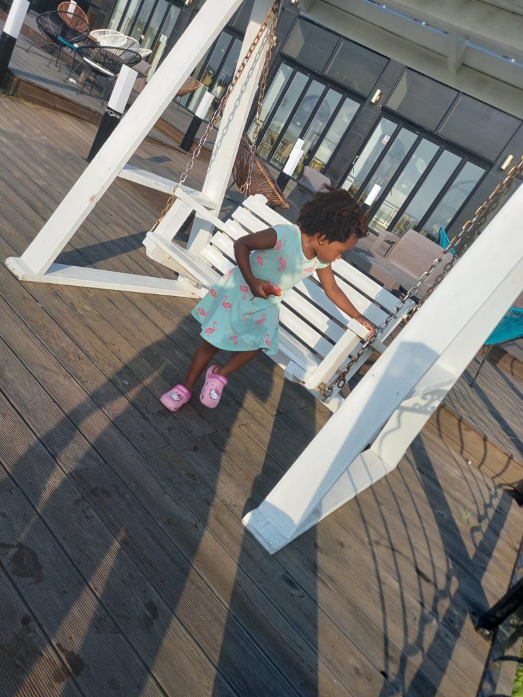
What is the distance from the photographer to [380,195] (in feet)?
40.9

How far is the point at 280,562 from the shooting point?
7.70ft

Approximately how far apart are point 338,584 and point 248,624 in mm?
598

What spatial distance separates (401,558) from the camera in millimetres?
2861

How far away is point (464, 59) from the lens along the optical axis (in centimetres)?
405

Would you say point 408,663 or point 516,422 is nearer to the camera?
point 408,663

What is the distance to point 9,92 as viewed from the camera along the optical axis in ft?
23.3

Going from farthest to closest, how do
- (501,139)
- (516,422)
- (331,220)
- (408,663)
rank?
(501,139), (516,422), (331,220), (408,663)

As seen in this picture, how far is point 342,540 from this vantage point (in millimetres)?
2738

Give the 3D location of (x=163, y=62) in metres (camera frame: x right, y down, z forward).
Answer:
(-0.64, -1.86, 3.46)

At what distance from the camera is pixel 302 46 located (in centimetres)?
1309

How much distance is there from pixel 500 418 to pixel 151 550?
4.41m

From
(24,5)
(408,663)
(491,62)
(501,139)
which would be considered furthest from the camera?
(501,139)

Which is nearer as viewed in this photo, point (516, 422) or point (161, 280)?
point (161, 280)

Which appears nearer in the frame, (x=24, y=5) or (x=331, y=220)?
(x=331, y=220)

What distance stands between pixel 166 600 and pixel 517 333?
4.62 metres

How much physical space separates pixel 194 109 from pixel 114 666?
15.6m

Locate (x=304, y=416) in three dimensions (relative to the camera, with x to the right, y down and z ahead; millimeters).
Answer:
(303, 480, 3717)

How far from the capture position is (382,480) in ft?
11.6

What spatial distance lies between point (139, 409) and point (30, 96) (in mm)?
6348

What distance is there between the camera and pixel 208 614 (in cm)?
193

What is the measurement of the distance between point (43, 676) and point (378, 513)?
2090mm

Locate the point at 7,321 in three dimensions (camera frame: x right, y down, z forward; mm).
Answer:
(-1387, -147, 2891)
